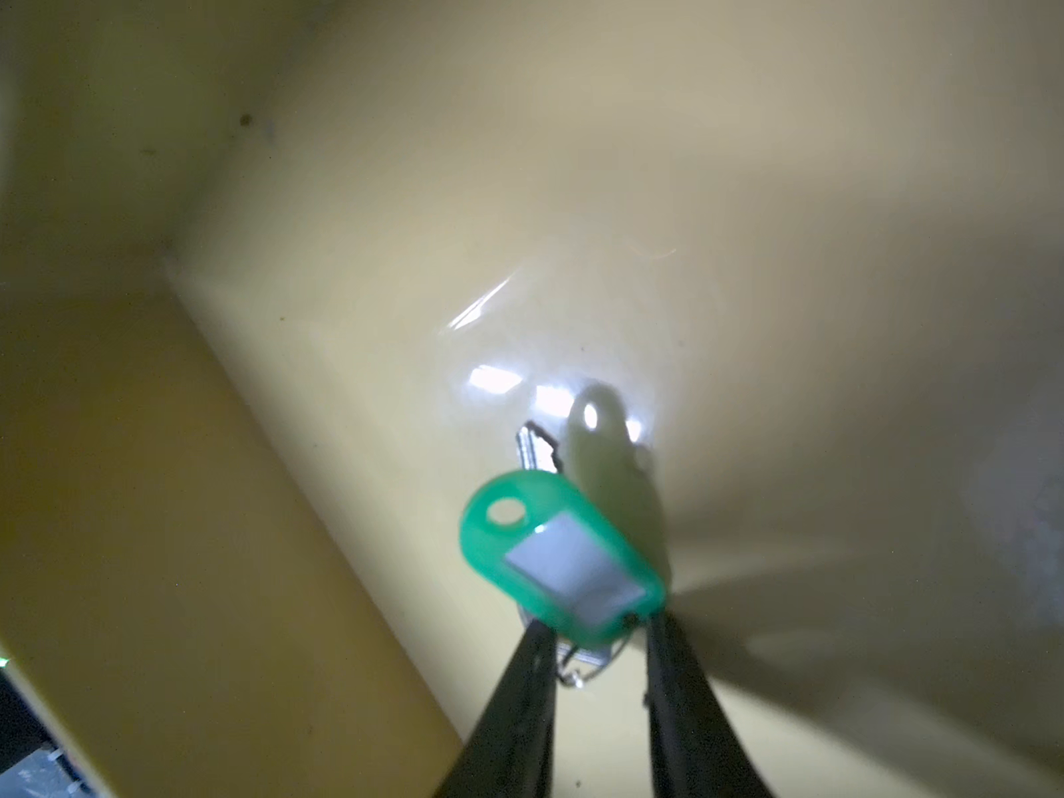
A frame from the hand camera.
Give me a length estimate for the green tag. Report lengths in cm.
4.0

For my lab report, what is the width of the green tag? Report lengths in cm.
2.3

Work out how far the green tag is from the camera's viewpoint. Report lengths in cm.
8.1

